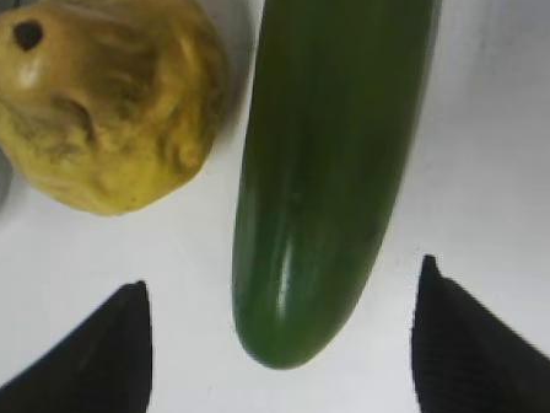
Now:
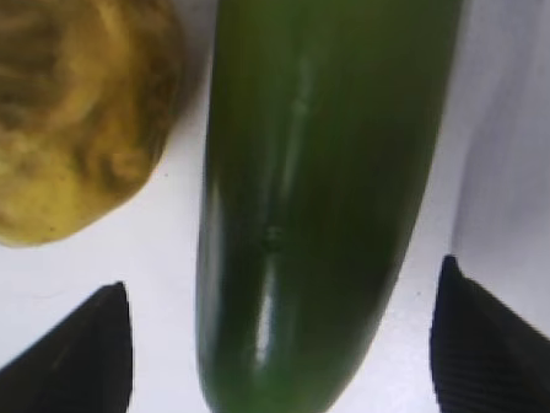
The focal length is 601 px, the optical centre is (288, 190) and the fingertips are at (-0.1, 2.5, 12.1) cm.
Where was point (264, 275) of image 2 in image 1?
[288, 228]
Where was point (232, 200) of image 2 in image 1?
[267, 174]
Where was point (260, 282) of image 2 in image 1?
[285, 233]
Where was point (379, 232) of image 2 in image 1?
[369, 201]
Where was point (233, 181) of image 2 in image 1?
[268, 160]
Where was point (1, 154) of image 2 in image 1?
[113, 137]
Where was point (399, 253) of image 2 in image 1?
[383, 222]
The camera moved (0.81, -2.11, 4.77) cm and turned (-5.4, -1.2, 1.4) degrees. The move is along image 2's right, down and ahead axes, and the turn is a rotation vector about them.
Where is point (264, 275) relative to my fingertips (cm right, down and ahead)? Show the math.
Same point in image 1: (288, 228)
Lens distortion: small
Corrected for the turn = (288, 228) rotated by (5.4, 1.2, -1.4) degrees = (301, 171)
Shift in y = 171 - 275 = -104 px
Pixels from centre = 171 - 190 = -19 px
Depth = (focal length * move down - pixels from centre * move ahead) / shift = (601 * (-2.11) - (-19) * 4.77) / (-104) = (-1268.11 - (-90.63)) / (-104) = -1177.48 / (-104) = 11.3 cm
Right of the camera = (x - centre x) * depth / focal length = (264 - 288) * 11.3 / 601 = -0.5 cm
Down from the camera = (y - centre y) * depth / focal length = (275 - 190) * 11.3 / 601 = 1.6 cm
Offset = (right, down, depth) - fingertips = (-0.5, 1.6, 11.3) - (-0.1, 2.5, 12.1) = (-0.4, -0.9, -0.8) cm
Is that point where the fingertips would close? maybe
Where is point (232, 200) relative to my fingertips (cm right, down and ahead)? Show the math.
Same point in image 1: (267, 174)
Lens distortion: small
Corrected for the turn = (267, 174) rotated by (5.4, 1.2, -1.4) degrees = (278, 117)
Shift in y = 117 - 200 = -83 px
Pixels from centre = 117 - 190 = -73 px
Depth = (focal length * move down - pixels from centre * move ahead) / shift = (601 * (-2.11) - (-73) * 4.77) / (-83) = (-1268.11 - (-348.21)) / (-83) = -919.9 / (-83) = 11.1 cm
Right of the camera = (x - centre x) * depth / focal length = (232 - 288) * 11.1 / 601 = -1.0 cm
Down from the camera = (y - centre y) * depth / focal length = (200 - 190) * 11.1 / 601 = 0.2 cm
Offset = (right, down, depth) - fingertips = (-1.0, 0.2, 11.1) - (-0.1, 2.5, 12.1) = (-0.9, -2.3, -1.0) cm
Is that point where the fingertips would close? no
